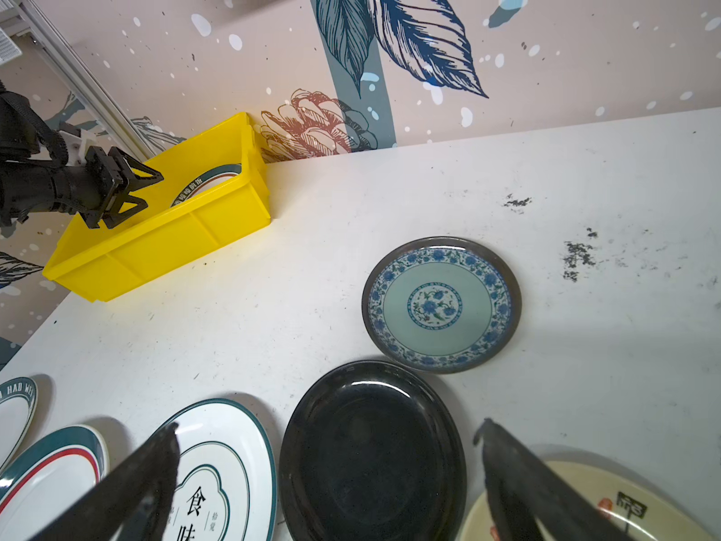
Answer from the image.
[request] Which has more distance from the camera: the point at 26,347 or the point at 492,411? Reply in plain English.
[reply] My answer is the point at 26,347.
[request] In this image, which is closer: the point at 440,286 or the point at 427,366? Reply in plain English.
[reply] the point at 427,366
[request] The point at 622,230 is how far from the point at 427,366? No need to be exact. Reply in plain English.
[reply] roughly 23 cm
[request] How far are the point at 26,347 and the point at 440,286 from each other? No need to be exact. Reply in plain English.
[reply] 71 cm
[request] How far is the point at 257,101 located from the point at 79,201? No need to be exact. Reply in plain English.
[reply] About 33 cm.
[request] Depth ordering question: the point at 79,201 in front of the point at 257,101 relative to the camera?
[reply] yes
[request] Checking: how far is the point at 622,230 from my camera right now? No need to be exact. Reply in plain English.
[reply] Roughly 33 cm from the viewpoint.
